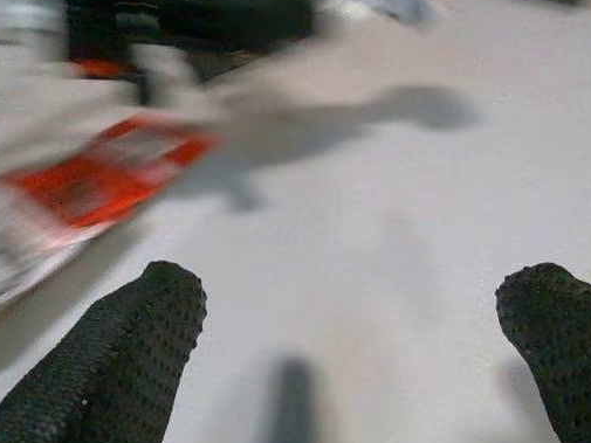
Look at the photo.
Please tell me the depth of the point at 350,168 as seen from the camera. Tell me briefly.
Answer: About 0.239m.
Find the distance between the point at 137,172 and the camera. Answer in a sentence.
Answer: That's 0.234m.
Please estimate how far the point at 438,406 lies from the point at 137,172. Tell me briefly.
Answer: About 0.171m apart.
Report the depth value at the point at 438,406. Tell me briefly.
Answer: Around 0.143m.
Tell me how far it is between the point at 157,422 and the point at 131,408. Tell me briefly.
Answer: ~0.011m
How far does the point at 396,250 lie from the point of view of this shot? Answer in a sentence.
Answer: I'd estimate 0.195m.
